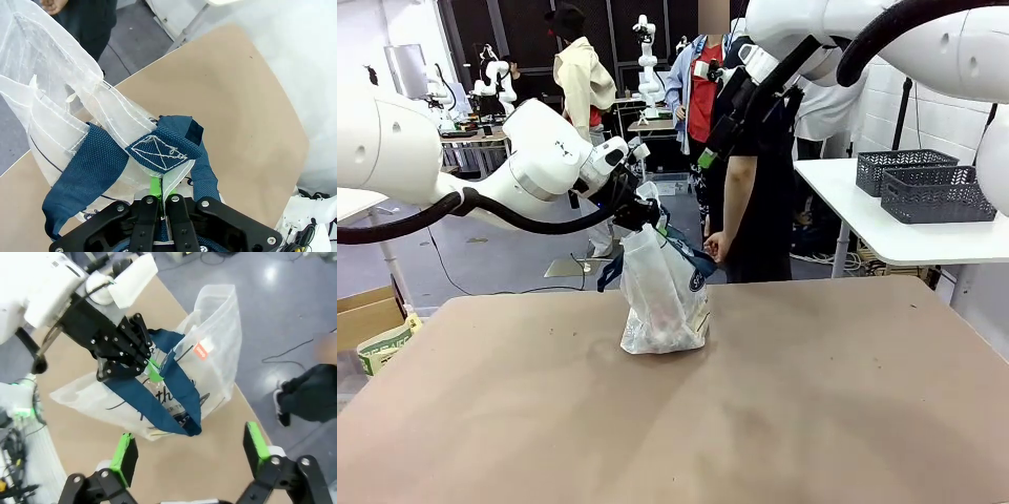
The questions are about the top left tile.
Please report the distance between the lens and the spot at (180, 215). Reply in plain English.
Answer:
Close to 9 centimeters.
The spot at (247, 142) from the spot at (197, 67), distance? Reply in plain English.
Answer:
That's roughly 24 centimeters.
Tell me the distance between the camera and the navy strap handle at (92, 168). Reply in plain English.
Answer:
I'd say 12 centimeters.
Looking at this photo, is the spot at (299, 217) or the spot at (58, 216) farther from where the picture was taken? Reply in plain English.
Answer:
The spot at (299, 217), it's more distant.
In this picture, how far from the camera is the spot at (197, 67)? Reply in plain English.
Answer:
46 centimeters.
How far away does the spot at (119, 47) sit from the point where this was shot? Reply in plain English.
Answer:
It's about 142 centimeters away.
